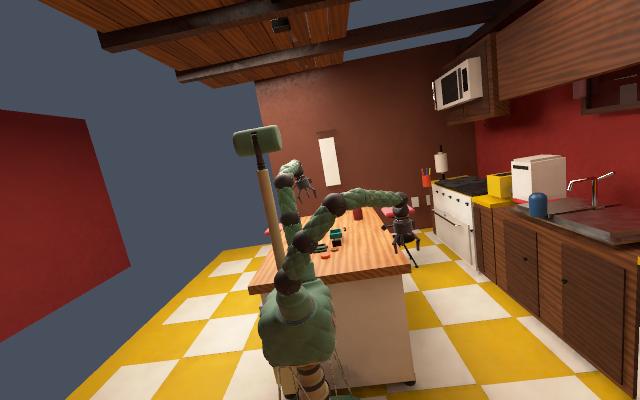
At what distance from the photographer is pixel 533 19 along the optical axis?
2253mm

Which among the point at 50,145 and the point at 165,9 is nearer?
the point at 165,9

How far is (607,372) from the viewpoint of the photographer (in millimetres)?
1626

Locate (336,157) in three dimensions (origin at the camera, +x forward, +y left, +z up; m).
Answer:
(4.623, -0.278, 0.717)

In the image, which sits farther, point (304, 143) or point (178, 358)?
point (304, 143)

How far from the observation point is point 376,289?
67.42 inches

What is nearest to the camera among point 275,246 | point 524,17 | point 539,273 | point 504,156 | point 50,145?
point 275,246

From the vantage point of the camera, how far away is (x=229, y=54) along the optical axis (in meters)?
3.309

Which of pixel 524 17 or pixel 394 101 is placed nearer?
pixel 524 17

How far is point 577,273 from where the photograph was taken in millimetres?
1726

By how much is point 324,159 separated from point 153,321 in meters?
3.285

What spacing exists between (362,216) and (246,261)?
2.835 meters

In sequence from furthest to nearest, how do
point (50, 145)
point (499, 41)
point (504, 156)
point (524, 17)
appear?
point (50, 145)
point (504, 156)
point (499, 41)
point (524, 17)

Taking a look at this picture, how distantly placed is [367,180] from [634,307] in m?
3.563

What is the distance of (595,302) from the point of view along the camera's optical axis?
163.0 centimetres

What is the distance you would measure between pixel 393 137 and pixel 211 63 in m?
2.935

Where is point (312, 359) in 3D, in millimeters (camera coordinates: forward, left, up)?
(1211, 33, -705)

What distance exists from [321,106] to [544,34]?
2.989m

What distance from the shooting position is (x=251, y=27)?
274.3cm

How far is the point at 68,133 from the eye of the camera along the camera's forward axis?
4.817 meters

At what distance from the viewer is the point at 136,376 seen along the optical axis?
2425mm

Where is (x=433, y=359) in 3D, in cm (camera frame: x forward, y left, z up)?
(205.3, -85.0, -119.5)

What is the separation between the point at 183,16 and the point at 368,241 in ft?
7.985
